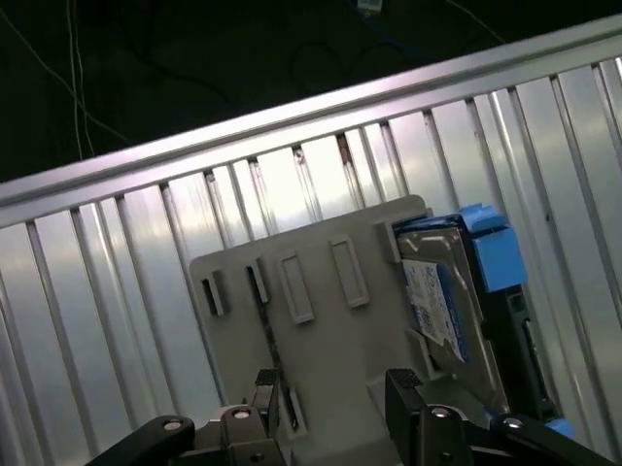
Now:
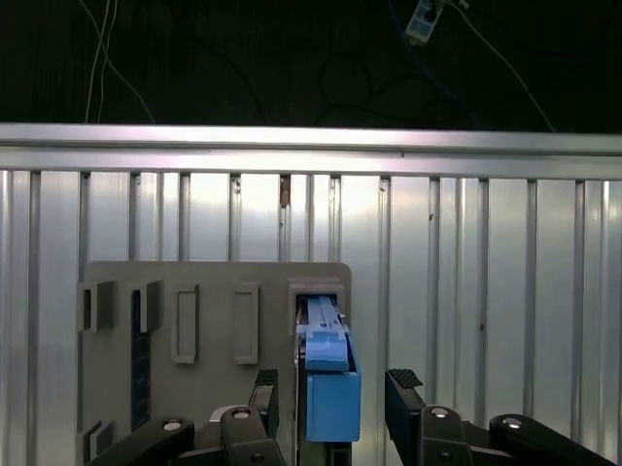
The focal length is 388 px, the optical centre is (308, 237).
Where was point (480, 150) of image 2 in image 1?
[501, 64]
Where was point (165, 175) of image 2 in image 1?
[235, 165]
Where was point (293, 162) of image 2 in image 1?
[344, 121]
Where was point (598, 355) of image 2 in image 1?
out of view
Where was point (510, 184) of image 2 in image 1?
[535, 86]
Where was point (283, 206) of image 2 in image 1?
[344, 162]
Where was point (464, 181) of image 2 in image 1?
[494, 94]
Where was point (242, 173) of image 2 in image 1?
[302, 143]
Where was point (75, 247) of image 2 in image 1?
[173, 252]
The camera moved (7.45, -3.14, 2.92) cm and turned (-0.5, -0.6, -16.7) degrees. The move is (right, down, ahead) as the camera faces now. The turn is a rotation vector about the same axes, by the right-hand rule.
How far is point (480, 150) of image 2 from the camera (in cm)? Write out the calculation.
Same point in image 1: (501, 64)
Lens distortion: small
With the camera's turn undone = (501, 64) rotated by (0.5, 0.6, 16.7) degrees = (549, 123)
Parallax in x = 549 - 480 = 69 px
Pixels from centre = 549 - 308 = 241 px
Depth = (focal length × move right - pixels from centre × move ahead) / parallax = (388 × 7.45 - 241 × 2.92) / 69 = (2890.6 - 703.72) / 69 = 2186.88 / 69 = 31.7 cm
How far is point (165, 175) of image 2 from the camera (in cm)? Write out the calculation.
Same point in image 1: (235, 165)
Lens distortion: small
With the camera's turn undone = (235, 165) rotated by (0.5, 0.6, 16.7) degrees = (263, 144)
Parallax in x = 263 - 165 = 98 px
Pixels from centre = 263 - 308 = -45 px
Depth = (focal length × move right - pixels from centre × move ahead) / parallax = (388 × 7.45 - (-45) × 2.92) / 98 = (2890.6 - (-131.4)) / 98 = 3022 / 98 = 30.8 cm
